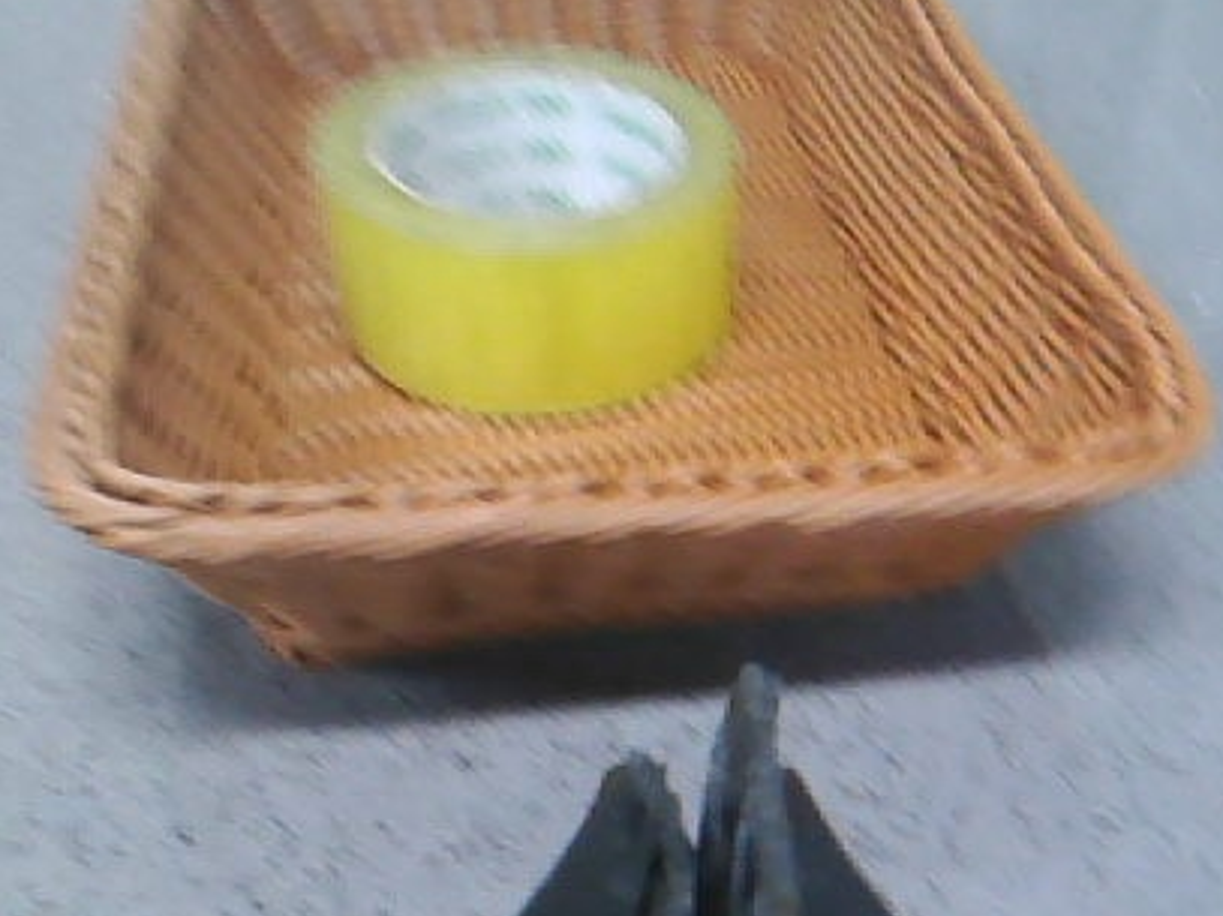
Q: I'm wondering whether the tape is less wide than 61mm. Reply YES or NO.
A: NO
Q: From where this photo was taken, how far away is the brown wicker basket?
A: 374mm
